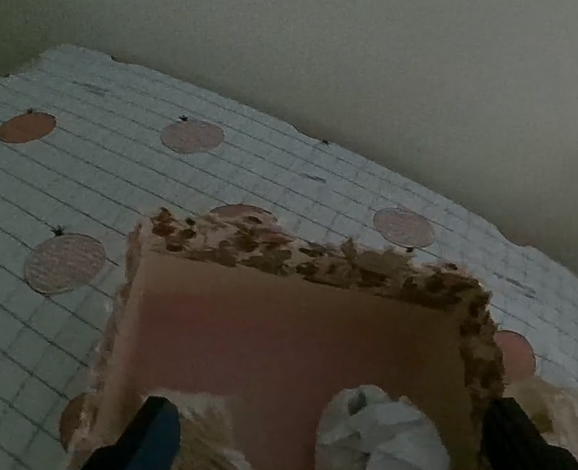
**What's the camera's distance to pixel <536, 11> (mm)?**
377 mm

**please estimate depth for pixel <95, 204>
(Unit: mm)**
371 mm

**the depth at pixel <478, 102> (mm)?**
471 mm

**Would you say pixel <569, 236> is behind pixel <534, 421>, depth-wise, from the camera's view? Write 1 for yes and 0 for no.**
1

